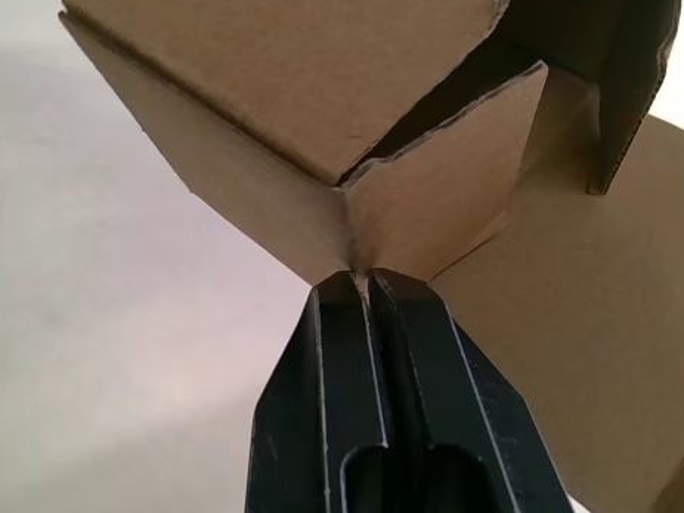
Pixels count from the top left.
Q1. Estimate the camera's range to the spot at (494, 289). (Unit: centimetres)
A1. Approx. 12.4 cm.

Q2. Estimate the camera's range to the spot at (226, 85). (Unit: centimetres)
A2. Approx. 8.3 cm.

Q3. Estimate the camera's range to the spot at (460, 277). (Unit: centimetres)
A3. Approx. 12.5 cm.

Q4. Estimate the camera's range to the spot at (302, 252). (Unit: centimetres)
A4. Approx. 10.8 cm.

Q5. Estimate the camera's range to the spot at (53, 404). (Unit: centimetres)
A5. Approx. 19.8 cm.

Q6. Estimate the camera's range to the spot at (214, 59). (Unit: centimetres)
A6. Approx. 8.6 cm.

